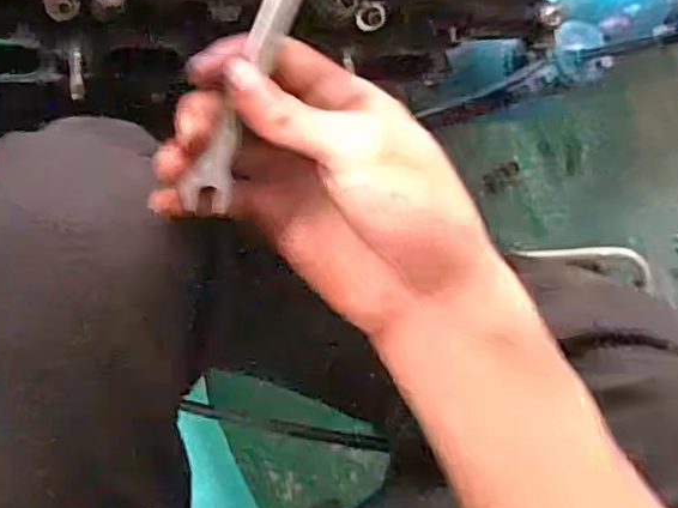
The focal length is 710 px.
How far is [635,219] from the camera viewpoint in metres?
1.216

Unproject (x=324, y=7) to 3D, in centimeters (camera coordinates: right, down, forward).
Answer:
(-0.9, -14.7, 41.2)

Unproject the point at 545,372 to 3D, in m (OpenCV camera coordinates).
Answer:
(0.067, 0.037, 0.289)

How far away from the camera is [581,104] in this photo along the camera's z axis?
3.749ft

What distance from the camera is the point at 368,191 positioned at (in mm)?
257

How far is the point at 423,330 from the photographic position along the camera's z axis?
10.99 inches

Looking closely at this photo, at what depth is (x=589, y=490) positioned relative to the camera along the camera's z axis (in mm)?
295

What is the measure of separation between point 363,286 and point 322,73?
3.27 inches

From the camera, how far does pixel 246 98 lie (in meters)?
0.259

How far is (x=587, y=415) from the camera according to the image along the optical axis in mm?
299

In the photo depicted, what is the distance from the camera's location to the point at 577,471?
293mm

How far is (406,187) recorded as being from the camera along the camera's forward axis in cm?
25.7

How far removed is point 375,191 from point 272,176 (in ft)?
0.185

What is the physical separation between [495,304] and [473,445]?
55mm

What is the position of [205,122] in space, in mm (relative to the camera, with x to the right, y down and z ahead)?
(-50, -50, 259)

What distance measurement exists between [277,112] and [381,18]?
0.685ft
